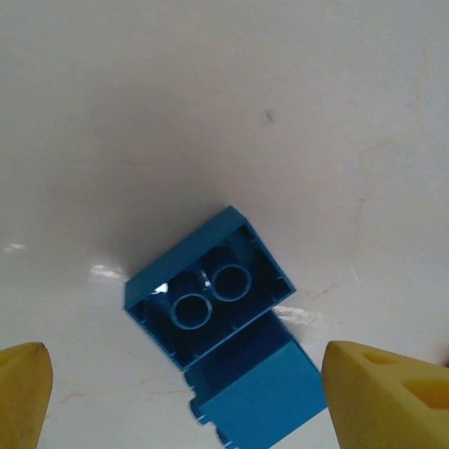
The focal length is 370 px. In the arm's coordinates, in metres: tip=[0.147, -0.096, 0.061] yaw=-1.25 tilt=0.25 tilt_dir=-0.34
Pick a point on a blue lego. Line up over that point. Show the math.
Blue lego: at (203, 299)
Spot straight below the gripper: (172, 311)
Gap right in the picture ≈ 0.009 m
Gap up in the picture ≈ 0.003 m
Picture right, in the arm's axes = (cos(yaw), sin(yaw)) = (cos(-1.25), sin(-1.25)) = (0.315, -0.949)
Picture up, in the arm's axes = (-sin(yaw), cos(yaw)) = (0.949, 0.315)
Move = gap right · picture right + gap up · picture up = 0.009 · (0.315, -0.949) + 0.003 · (0.949, 0.315) = (0.006, -0.008) m
New position = tip + move = (0.147, -0.096) + (0.006, -0.008) = (0.153, -0.104) m
Distance to move = √(0.006² + (-0.008)²) = 0.010 m
Lined up already (within 0.02 m)? 0.010 < 0.02, so yes
